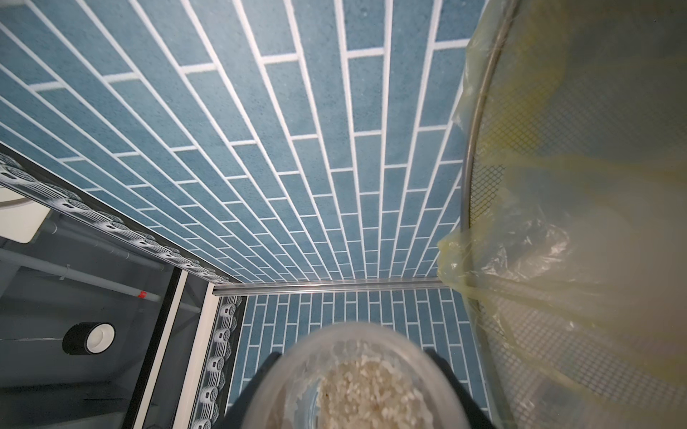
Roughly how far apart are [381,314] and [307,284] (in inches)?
10.69

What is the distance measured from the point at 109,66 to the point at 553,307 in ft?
1.416

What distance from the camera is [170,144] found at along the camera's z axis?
1.074 feet

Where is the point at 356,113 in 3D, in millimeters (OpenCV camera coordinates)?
(12, -121, 289)

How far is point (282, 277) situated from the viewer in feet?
2.699

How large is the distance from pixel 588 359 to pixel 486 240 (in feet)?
0.272

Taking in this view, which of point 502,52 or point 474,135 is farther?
point 474,135

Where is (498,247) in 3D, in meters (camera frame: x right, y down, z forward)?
(0.102, 0.015, 0.162)

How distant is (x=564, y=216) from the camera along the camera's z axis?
0.142 m

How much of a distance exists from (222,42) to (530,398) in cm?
35.2

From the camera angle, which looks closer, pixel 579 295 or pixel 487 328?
pixel 579 295

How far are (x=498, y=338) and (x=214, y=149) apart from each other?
373 millimetres

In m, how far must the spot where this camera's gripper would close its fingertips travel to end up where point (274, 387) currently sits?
0.029

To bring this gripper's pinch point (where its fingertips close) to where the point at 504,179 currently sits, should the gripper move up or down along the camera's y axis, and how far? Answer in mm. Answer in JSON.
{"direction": "up", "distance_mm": 77}

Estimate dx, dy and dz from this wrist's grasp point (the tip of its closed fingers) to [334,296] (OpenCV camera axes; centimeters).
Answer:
(-4.2, 19.5, 75.7)

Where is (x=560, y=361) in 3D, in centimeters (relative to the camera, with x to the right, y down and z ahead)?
(12.9, 7.9, 14.6)

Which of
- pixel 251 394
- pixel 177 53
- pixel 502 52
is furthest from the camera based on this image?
pixel 177 53

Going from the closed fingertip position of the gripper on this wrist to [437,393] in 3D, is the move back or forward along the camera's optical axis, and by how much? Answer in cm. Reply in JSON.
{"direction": "back", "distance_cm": 2.0}

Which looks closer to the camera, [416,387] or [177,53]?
[416,387]

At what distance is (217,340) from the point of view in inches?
32.39

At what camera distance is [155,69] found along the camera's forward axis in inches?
9.74

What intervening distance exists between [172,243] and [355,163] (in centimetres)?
51.0

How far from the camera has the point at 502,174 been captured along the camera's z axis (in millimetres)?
165

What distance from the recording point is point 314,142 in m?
0.325

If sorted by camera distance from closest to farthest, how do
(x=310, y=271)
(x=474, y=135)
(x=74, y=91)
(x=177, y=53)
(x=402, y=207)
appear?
(x=474, y=135) < (x=177, y=53) < (x=74, y=91) < (x=402, y=207) < (x=310, y=271)

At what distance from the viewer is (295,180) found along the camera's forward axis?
0.389m

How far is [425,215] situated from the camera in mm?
484
